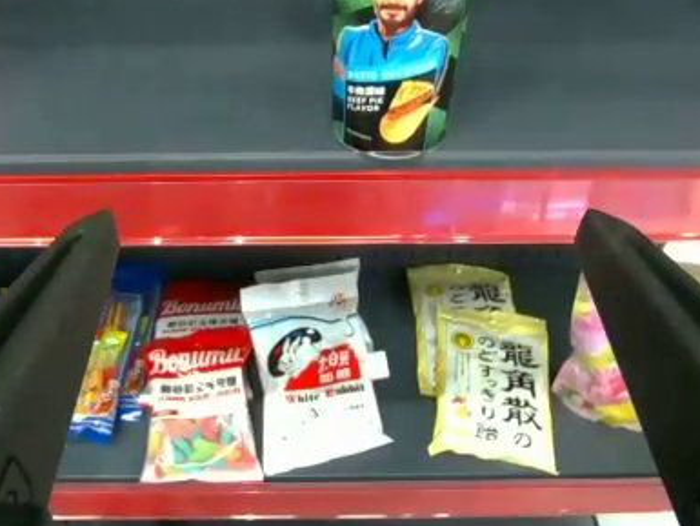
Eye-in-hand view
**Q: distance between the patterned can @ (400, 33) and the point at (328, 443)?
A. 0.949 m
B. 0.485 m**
B. 0.485 m

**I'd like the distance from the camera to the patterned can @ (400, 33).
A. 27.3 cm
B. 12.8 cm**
A. 27.3 cm

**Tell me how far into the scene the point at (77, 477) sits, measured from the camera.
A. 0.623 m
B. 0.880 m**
A. 0.623 m

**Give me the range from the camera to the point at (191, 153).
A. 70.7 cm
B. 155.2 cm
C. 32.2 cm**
C. 32.2 cm

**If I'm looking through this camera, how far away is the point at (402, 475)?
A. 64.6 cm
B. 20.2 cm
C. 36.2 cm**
A. 64.6 cm

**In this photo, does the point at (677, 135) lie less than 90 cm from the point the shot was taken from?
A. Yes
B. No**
A. Yes

